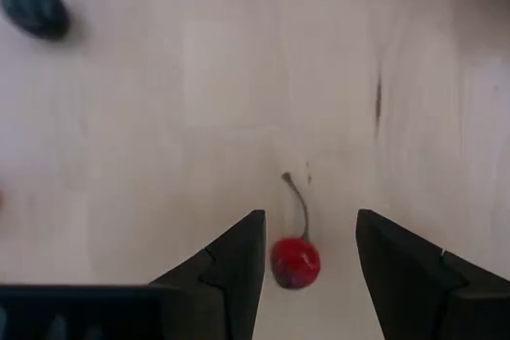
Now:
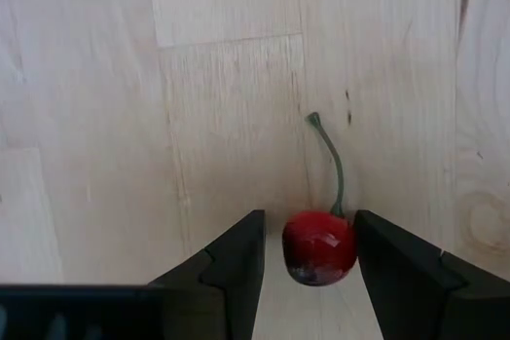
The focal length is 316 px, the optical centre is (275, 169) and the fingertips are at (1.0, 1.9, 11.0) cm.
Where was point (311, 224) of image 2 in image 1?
[289, 246]
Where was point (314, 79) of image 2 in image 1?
[287, 153]
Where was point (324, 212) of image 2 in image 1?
[297, 238]
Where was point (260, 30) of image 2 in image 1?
[255, 122]
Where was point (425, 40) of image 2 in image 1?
[356, 134]
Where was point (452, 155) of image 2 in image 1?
[377, 205]
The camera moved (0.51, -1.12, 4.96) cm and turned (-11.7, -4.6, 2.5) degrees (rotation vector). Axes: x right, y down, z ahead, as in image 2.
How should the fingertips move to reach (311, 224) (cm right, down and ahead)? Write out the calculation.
Match in image 1: (289, 246)
Lens distortion: small
Without the rotation = (289, 246) rotated by (11.7, 4.6, -2.5) degrees = (316, 179)
Shift in y = 179 - 224 = -45 px
Pixels from centre = 179 - 169 = 10 px
Depth = (focal length * move down - pixels from centre * move ahead) / shift = (316 * (-1.12) - 10 * 4.96) / (-45) = (-353.92 - 49.6) / (-45) = -403.52 / (-45) = 9.0 cm
Right of the camera = (x - centre x) * depth / focal length = (311 - 275) * 9.0 / 316 = 1.0 cm
Down from the camera = (y - centre y) * depth / focal length = (224 - 169) * 9.0 / 316 = 1.6 cm
Offset = (right, down, depth) - fingertips = (1.0, 1.6, 9.0) - (1.0, 1.9, 11.0) = (0.0, -0.3, -2.0) cm
Would closing now pinch that exact spot? yes
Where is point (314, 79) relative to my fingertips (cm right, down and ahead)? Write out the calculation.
Match in image 1: (287, 153)
Lens distortion: small
Without the rotation = (287, 153) rotated by (11.7, 4.6, -2.5) degrees = (311, 85)
Shift in y = 85 - 79 = 6 px, too small to triangulate
Depth ~ 9.7 cm
Right of the camera = (x - centre x) * depth / focal length = (314 - 275) * 9.7 / 316 = 1.2 cm
Down from the camera = (y - centre y) * depth / focal length = (79 - 169) * 9.7 / 316 = -2.8 cm
Offset = (right, down, depth) - fingertips = (1.2, -2.8, 9.7) - (1.0, 1.9, 11.0) = (0.2, -4.7, -1.3) cm
Would closing now pinch that exact spot? no
